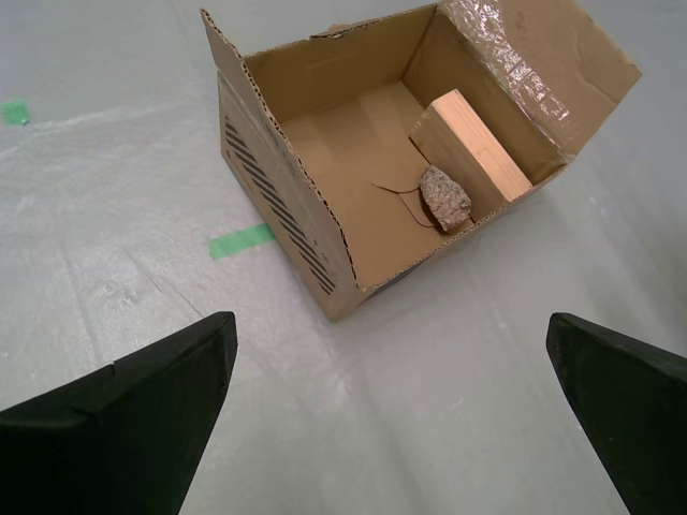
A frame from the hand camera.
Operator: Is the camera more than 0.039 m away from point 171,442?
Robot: Yes.
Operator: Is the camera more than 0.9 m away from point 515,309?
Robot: No.
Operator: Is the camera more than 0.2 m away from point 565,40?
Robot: Yes.
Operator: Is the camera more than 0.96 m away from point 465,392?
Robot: No.
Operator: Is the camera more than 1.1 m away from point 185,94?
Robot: No.
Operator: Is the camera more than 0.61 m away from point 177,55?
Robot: No.
